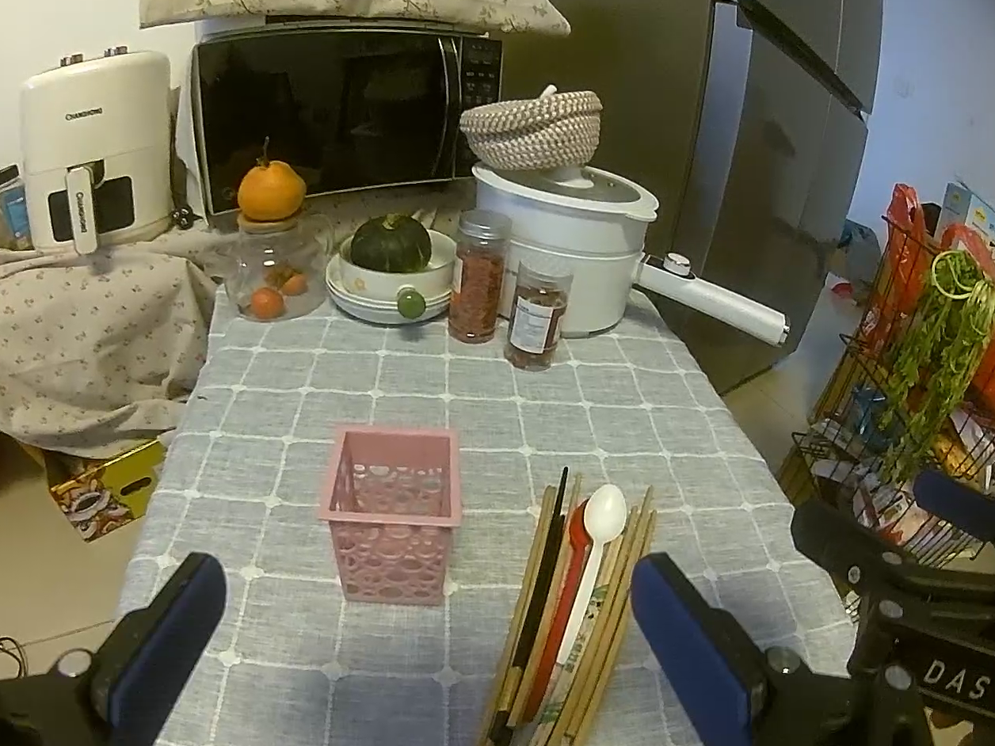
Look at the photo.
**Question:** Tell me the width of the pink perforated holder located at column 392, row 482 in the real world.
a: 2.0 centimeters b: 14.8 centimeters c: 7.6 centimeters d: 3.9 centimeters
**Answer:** c

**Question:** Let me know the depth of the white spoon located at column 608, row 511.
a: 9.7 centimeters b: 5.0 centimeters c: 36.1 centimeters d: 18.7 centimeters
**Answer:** c

